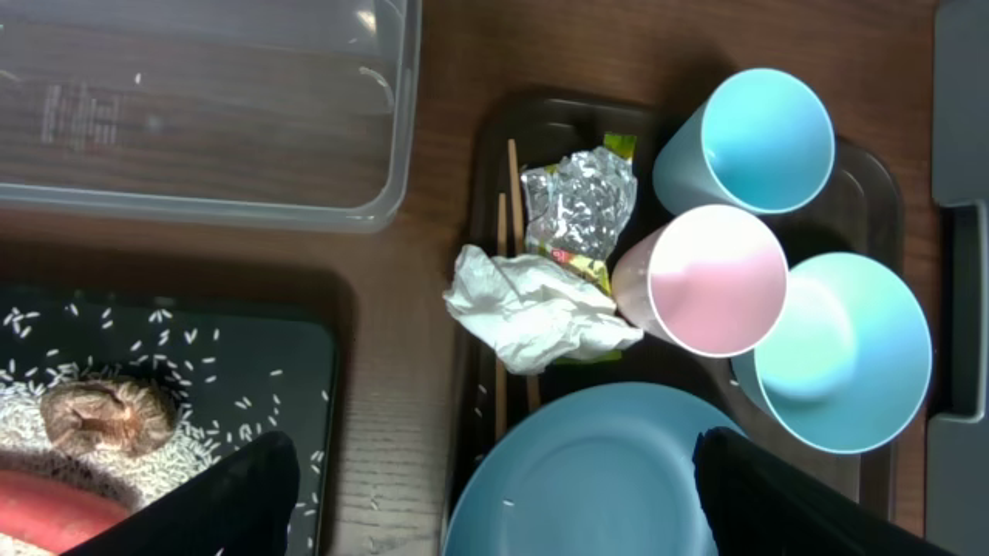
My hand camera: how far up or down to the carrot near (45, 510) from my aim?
14.7 cm down.
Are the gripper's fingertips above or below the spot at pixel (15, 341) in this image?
Below.
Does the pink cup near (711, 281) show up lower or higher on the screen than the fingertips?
Higher.
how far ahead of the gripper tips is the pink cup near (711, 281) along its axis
19.4 cm.
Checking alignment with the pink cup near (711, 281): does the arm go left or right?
Right.
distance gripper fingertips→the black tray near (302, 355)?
23.9 cm.
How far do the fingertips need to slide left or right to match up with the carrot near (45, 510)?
23.2 cm to the left.
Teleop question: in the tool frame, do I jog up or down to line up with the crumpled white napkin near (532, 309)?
Down.
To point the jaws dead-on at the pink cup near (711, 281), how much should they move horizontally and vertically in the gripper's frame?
12.5 cm to the right and 5.9 cm down.
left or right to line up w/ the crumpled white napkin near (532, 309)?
Right.
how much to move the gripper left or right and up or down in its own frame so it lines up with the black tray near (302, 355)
11.9 cm to the left and 10.3 cm down.
